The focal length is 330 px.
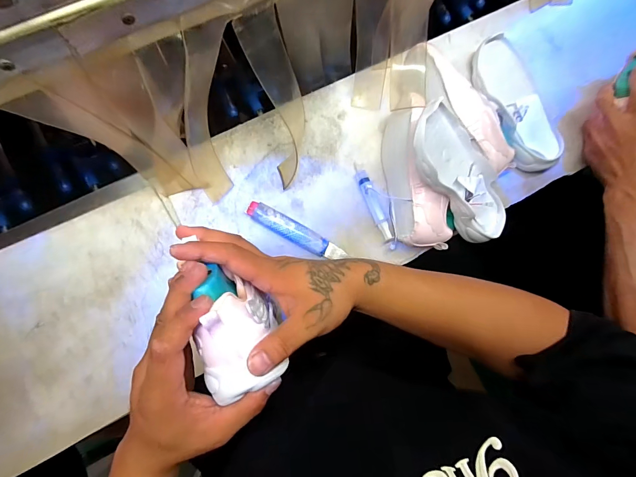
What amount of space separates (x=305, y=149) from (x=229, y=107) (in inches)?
6.12

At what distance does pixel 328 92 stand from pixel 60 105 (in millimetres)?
341

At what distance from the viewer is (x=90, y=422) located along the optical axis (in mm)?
435

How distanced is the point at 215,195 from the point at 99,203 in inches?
6.58

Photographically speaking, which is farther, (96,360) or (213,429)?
(96,360)

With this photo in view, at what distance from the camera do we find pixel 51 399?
433 millimetres

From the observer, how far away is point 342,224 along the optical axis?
0.492m

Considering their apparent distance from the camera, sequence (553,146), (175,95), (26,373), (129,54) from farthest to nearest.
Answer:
(553,146) > (26,373) > (175,95) > (129,54)

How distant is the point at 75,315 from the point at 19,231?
14.1cm

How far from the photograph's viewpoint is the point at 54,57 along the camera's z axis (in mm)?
280

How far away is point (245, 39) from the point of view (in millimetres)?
344

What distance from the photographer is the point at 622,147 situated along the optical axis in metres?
0.455

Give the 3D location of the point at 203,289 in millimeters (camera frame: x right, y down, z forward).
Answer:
(-91, 41, 266)

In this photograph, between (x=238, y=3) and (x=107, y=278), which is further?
(x=107, y=278)

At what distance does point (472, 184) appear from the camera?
1.484 ft

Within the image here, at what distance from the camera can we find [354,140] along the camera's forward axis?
0.511 m

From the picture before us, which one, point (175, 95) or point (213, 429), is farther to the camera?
point (175, 95)

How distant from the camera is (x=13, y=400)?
436 millimetres

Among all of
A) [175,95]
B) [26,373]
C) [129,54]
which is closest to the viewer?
[129,54]

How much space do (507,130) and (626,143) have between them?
0.475 feet

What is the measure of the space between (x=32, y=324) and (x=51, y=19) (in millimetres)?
386

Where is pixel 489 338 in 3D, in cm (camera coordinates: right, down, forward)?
(16.3, 9.5, 31.8)

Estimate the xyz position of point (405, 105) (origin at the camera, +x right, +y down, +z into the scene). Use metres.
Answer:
(0.119, -0.182, 0.457)
